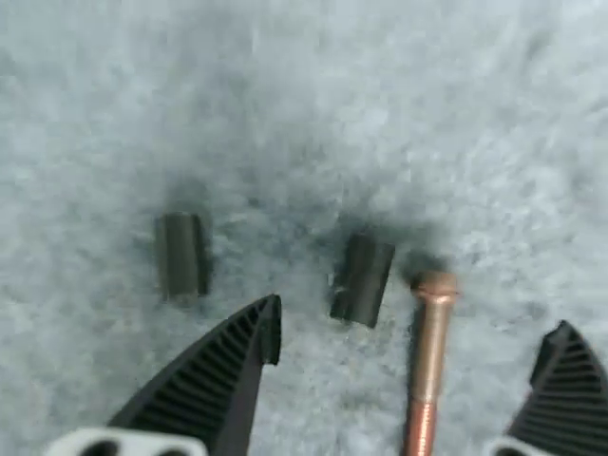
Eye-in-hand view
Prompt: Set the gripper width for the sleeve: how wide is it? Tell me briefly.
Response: Something like 0.8 inches.

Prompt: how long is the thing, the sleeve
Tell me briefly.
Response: I'd put the sleeve at 1.4 inches.

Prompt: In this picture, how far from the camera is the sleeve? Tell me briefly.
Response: I'd estimate 6.2 inches.

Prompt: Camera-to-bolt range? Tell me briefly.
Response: Roughly 6.0 inches from the viewpoint.

